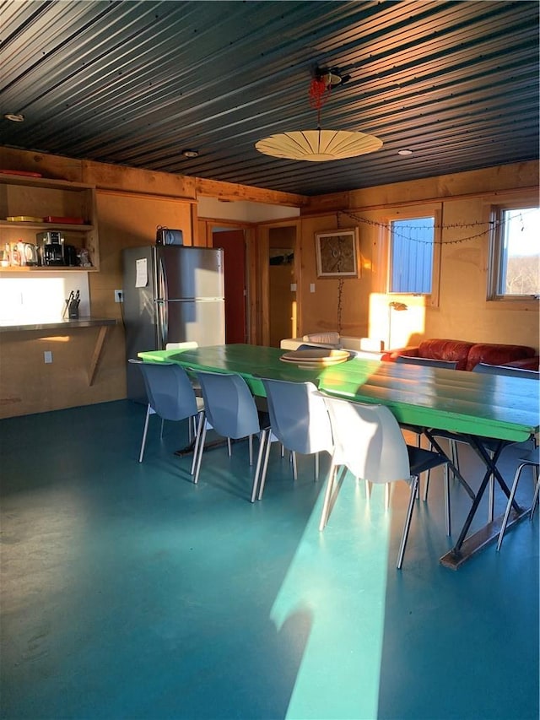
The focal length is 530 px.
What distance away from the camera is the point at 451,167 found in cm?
562

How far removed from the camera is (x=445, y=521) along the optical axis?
2.83 meters

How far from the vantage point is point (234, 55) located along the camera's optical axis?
2.88 meters

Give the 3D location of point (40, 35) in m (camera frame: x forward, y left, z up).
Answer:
(2.71, 1.18, 1.67)

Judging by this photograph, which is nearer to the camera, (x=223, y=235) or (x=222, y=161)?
(x=222, y=161)

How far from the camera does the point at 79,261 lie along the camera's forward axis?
5.25 metres

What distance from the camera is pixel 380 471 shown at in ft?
7.85

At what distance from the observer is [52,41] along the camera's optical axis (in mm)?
2777

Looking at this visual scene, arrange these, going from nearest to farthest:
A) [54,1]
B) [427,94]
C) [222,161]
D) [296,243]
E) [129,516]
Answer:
[54,1] → [129,516] → [427,94] → [222,161] → [296,243]

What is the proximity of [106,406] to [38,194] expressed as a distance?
2.21 m

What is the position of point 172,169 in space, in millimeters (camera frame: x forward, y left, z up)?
(5820, 1078, 2110)

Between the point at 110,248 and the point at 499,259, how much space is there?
419cm

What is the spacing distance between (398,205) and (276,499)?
4.49 m

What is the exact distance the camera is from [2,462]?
3.81m

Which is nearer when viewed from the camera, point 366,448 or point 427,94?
point 366,448

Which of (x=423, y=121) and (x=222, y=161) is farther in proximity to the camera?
(x=222, y=161)

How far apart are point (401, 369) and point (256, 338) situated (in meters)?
5.45

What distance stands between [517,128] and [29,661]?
4665 millimetres

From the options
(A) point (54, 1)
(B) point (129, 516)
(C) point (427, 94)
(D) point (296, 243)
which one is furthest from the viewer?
(D) point (296, 243)

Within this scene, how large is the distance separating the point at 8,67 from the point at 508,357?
15.6ft

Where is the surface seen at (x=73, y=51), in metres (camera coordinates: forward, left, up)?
(2.86, 1.07, 1.68)

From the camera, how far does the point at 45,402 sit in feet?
17.5

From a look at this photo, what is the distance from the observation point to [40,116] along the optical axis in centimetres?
399
